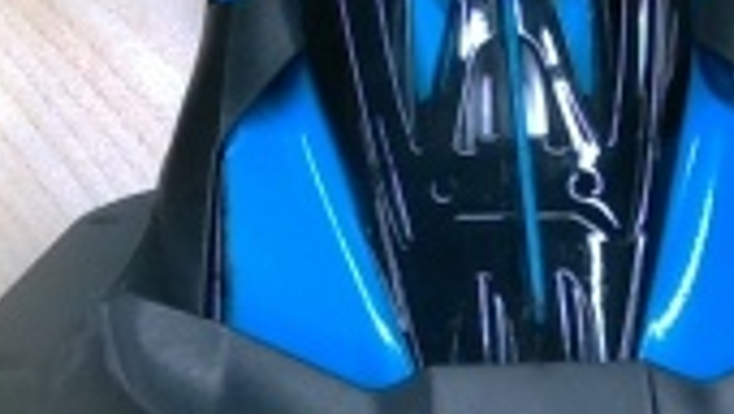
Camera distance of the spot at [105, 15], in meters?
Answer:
~0.134 meters
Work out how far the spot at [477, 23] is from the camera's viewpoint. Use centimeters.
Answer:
~8.0 centimeters
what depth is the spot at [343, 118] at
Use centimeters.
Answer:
~8.0 centimeters
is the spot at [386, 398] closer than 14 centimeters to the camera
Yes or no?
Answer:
yes
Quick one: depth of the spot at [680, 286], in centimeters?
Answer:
~7.1 centimeters
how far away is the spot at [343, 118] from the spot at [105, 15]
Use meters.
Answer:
~0.067 meters
